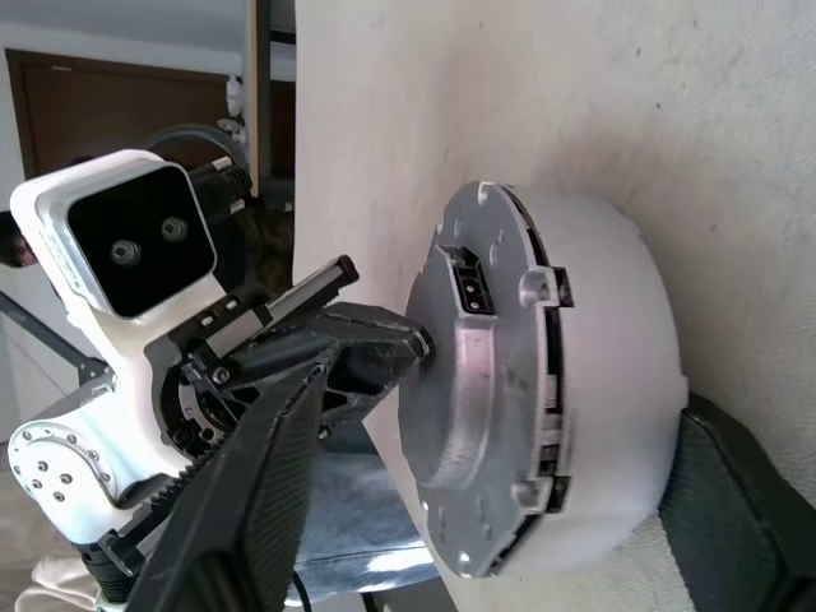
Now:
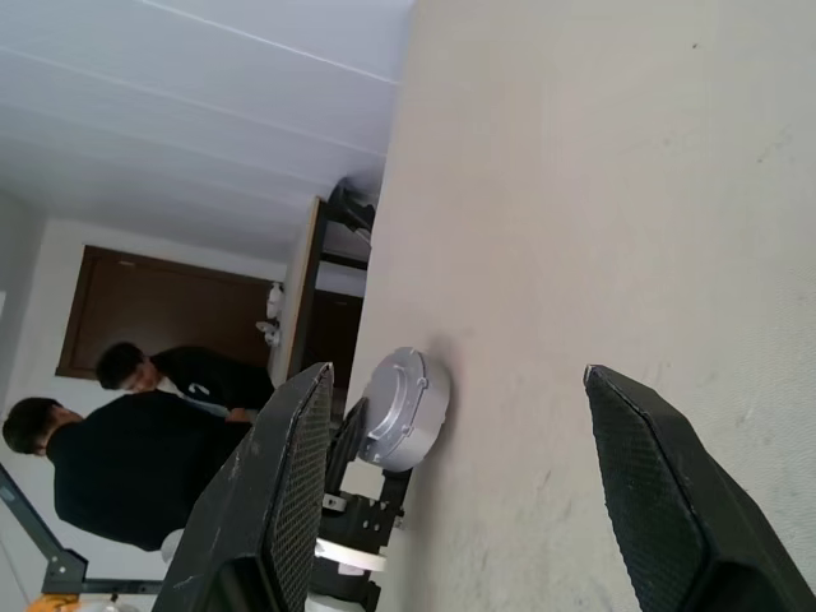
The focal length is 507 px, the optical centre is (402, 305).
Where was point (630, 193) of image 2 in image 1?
out of view
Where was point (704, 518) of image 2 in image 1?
on the gripper
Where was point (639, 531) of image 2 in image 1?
on the gripper
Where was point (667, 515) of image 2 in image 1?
on the gripper
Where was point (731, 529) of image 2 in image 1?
on the gripper
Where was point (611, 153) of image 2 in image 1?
out of view
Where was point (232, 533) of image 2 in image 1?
on the gripper
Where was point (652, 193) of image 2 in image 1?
out of view
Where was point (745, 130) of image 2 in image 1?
out of view
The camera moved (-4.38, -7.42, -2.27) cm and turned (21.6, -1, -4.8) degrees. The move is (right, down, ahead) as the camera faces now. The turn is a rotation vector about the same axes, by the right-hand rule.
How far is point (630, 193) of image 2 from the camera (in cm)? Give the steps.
Match in image 1: out of view, so can't triangulate
Estimated depth ~ 21.4 cm
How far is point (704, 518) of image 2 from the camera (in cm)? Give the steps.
Match in image 1: it moves with the camera, so can't triangulate
Estimated depth ~ 6.6 cm
